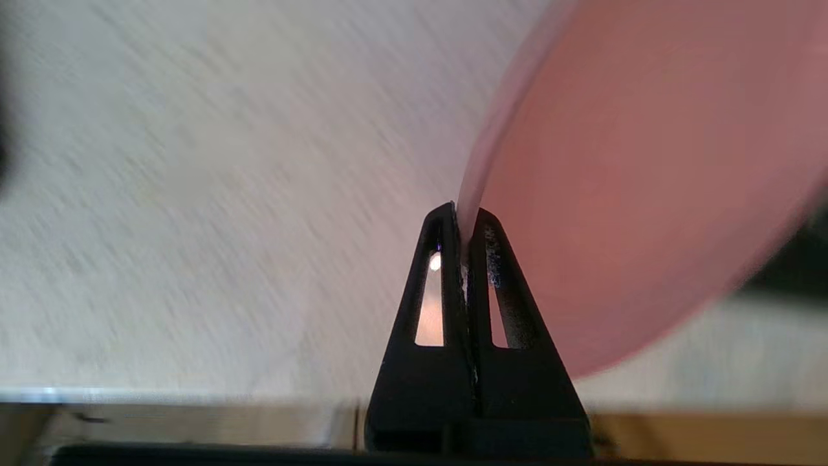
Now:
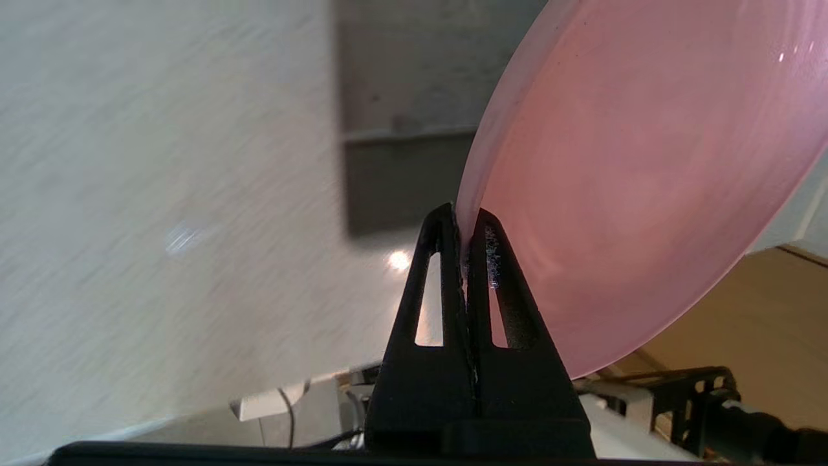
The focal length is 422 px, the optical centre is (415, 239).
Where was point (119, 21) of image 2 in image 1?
out of view
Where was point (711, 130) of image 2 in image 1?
out of view
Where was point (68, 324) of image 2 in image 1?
[391, 258]
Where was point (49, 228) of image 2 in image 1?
[445, 153]
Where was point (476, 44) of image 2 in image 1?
out of view
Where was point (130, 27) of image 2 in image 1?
out of view
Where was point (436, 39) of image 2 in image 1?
out of view
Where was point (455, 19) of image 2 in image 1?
out of view
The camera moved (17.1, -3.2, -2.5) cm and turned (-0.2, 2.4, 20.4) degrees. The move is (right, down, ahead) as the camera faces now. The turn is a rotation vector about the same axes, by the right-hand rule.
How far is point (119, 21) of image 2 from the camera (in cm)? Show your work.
Same point in image 1: out of view, so can't triangulate
Estimated depth: about 18.2 cm
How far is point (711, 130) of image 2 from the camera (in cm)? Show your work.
Same point in image 1: out of view, so can't triangulate
Estimated depth: about 20.2 cm
